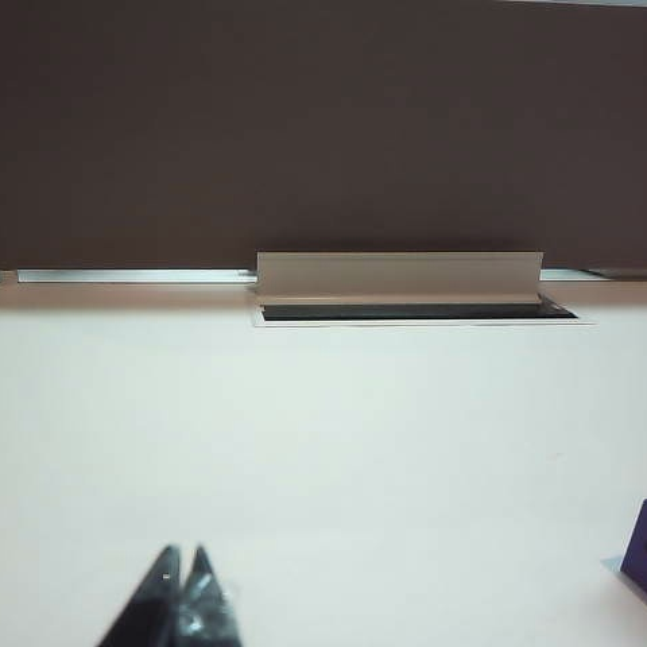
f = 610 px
**In order to align with the purple block at [644, 556], should the arm translate left or right?**
right

**find the forward offset of the purple block at [644, 556] from the fingertips along the tool axis
[millimetres]**
169

